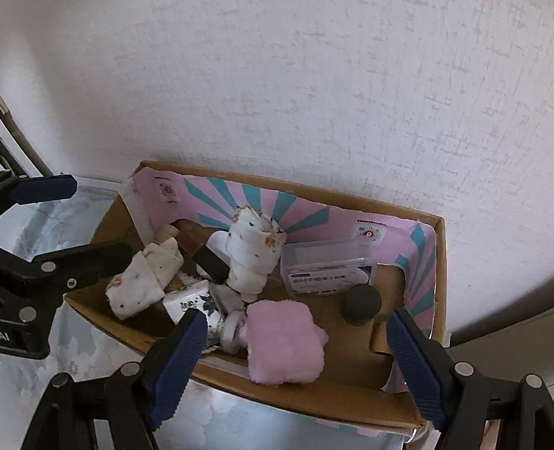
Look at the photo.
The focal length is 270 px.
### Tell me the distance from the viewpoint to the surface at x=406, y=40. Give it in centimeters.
11.3 centimeters.

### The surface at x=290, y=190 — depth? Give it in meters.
0.247 meters.

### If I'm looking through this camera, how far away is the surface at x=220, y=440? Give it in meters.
0.203 meters.

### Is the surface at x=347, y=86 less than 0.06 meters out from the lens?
No.

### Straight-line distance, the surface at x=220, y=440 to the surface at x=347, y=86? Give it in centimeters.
32.3 centimeters.

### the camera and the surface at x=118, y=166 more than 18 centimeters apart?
Yes.

